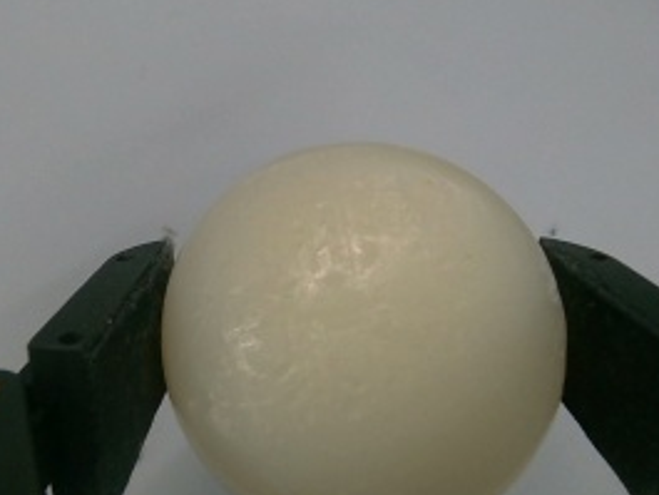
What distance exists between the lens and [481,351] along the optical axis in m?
0.074

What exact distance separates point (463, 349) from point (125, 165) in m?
0.158

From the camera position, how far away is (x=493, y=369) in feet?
0.244

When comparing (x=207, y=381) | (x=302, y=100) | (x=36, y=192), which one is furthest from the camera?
(x=302, y=100)

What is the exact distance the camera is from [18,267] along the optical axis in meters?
0.174

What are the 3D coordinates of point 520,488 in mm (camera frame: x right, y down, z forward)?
(53, 67, 152)

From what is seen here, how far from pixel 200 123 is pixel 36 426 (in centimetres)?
15.7

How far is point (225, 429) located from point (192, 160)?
14.1 cm

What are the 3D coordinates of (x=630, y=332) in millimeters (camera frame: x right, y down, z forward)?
(41, 12, 76)

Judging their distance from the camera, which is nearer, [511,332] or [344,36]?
[511,332]

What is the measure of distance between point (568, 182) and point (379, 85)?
80mm

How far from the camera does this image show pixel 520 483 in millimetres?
153

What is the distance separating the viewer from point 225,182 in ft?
0.630

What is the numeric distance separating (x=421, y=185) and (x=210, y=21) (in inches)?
7.18

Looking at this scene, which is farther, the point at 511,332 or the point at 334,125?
the point at 334,125

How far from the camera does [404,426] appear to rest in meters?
0.071

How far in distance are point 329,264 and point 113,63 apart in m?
0.183

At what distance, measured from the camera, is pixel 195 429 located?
2.93 inches

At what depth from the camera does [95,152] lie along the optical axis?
0.196m

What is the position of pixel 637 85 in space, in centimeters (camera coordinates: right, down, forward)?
(12.3, -6.5, 22.2)

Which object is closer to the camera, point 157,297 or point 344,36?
point 157,297

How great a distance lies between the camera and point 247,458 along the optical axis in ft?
0.234

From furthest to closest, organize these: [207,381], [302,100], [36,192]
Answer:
[302,100] → [36,192] → [207,381]
